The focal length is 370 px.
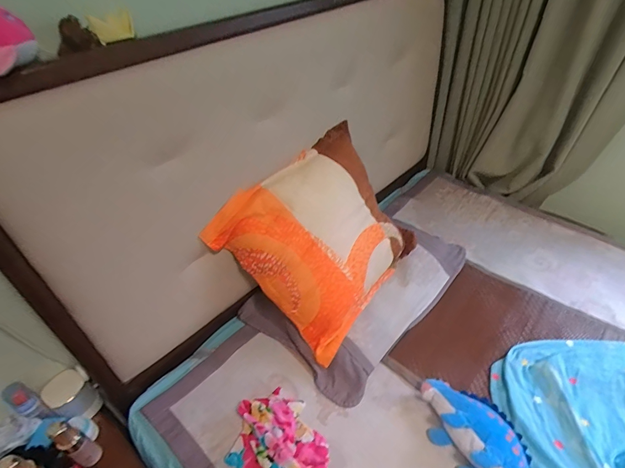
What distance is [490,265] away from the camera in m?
1.256

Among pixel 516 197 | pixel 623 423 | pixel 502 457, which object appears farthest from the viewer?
pixel 516 197

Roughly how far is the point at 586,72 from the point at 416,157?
595 mm

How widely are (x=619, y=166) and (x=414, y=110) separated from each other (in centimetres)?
73.1

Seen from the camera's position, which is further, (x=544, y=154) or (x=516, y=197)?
(x=516, y=197)

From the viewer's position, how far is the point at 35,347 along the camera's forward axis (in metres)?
0.807

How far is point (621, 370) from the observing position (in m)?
0.921

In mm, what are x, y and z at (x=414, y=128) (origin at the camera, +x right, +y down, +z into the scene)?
(387, -401, 1408)

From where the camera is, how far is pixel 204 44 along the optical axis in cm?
78.6

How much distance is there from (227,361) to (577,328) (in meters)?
0.991

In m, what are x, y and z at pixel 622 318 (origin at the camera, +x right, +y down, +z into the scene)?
(0.901, 0.246, 1.078)

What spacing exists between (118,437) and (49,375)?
0.727ft

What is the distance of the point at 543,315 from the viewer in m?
1.089

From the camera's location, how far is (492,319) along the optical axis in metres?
1.085

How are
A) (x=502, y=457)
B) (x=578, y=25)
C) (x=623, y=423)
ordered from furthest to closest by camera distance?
(x=578, y=25), (x=623, y=423), (x=502, y=457)

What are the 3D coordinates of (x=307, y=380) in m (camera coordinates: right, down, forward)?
(-0.012, 0.387, 0.978)

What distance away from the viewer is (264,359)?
3.356ft

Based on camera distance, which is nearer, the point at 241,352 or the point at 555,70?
the point at 241,352

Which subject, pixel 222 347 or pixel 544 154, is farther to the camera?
pixel 544 154

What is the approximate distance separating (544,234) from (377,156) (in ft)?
2.234

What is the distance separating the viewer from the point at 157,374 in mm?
975

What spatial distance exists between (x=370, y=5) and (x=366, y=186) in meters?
0.497

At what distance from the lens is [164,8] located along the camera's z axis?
692 millimetres
